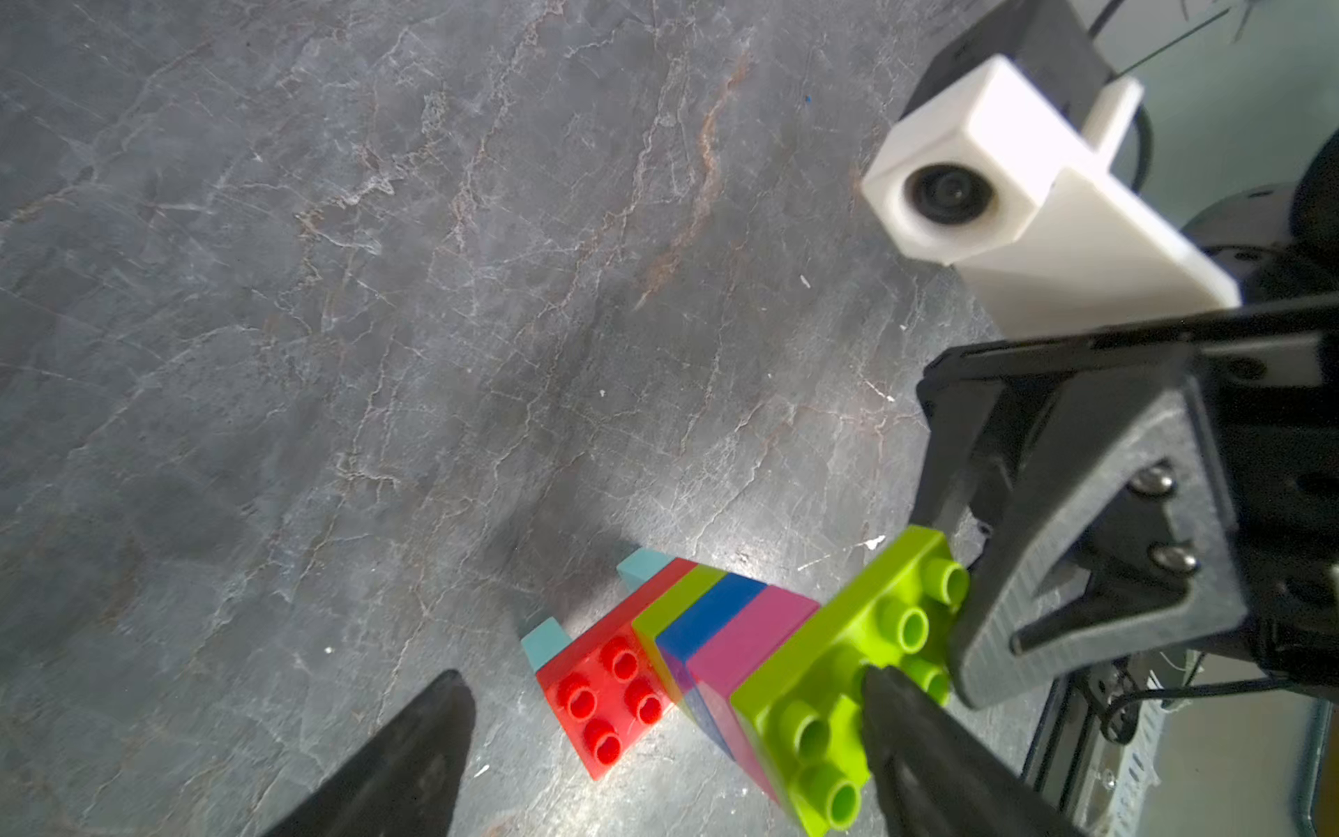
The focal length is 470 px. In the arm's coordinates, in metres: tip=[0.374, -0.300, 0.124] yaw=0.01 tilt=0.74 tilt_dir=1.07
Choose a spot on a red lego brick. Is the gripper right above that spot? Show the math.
Red lego brick: at (602, 687)
Where the gripper would land: (554, 590)
Offset right in the image ≈ 0.007 m
Offset up in the image ≈ -0.022 m
Image right, in the arm's axes = (cos(yaw), sin(yaw)) = (cos(0.01), sin(0.01)) = (1.000, 0.010)
Image up, in the arm's axes = (-sin(yaw), cos(yaw)) = (-0.010, 1.000)
Move = offset right × image right + offset up × image up = 0.007 × (1.000, 0.010) + (-0.022) × (-0.010, 1.000) = (0.007, -0.022) m
Target = tip + move = (0.374, -0.300) + (0.007, -0.022) = (0.381, -0.322) m
Length of the move = √(0.007² + (-0.022)²) = 0.023 m
Lined up (within 0.02 m)? 0.023 ≥ 0.02, so no
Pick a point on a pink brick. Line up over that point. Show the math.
Pink brick: at (732, 649)
Where the gripper would land: (554, 590)
Offset right in the image ≈ 0.028 m
Offset up in the image ≈ -0.001 m
Image right, in the arm's axes = (cos(yaw), sin(yaw)) = (cos(0.01), sin(0.01)) = (1.000, 0.010)
Image up, in the arm's axes = (-sin(yaw), cos(yaw)) = (-0.010, 1.000)
Move = offset right × image right + offset up × image up = 0.028 × (1.000, 0.010) + (-0.001) × (-0.010, 1.000) = (0.028, -0.001) m
Target = tip + move = (0.374, -0.300) + (0.028, -0.001) = (0.402, -0.301) m
Length of the move = √(0.028² + (-0.001)²) = 0.028 m
Lined up before moving (within 0.02 m)? 0.028 ≥ 0.02, so no
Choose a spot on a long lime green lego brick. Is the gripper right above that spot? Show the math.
Long lime green lego brick: at (886, 623)
Where the gripper would land: (554, 590)
Offset right in the image ≈ 0.050 m
Offset up in the image ≈ 0.008 m, after correcting for the viewing angle (in raw pixels, the point is below the landing spot)
Image right, in the arm's axes = (cos(yaw), sin(yaw)) = (cos(0.01), sin(0.01)) = (1.000, 0.010)
Image up, in the arm's axes = (-sin(yaw), cos(yaw)) = (-0.010, 1.000)
Move = offset right × image right + offset up × image up = 0.050 × (1.000, 0.010) + 0.008 × (-0.010, 1.000) = (0.050, 0.009) m
Target = tip + move = (0.374, -0.300) + (0.050, 0.009) = (0.424, -0.291) m
Length of the move = √(0.050² + 0.009²) = 0.051 m
Lined up (within 0.02 m)? 0.051 ≥ 0.02, so no
